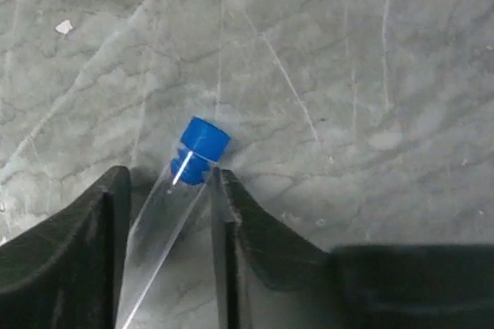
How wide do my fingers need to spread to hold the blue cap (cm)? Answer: Roughly 1.1 cm.
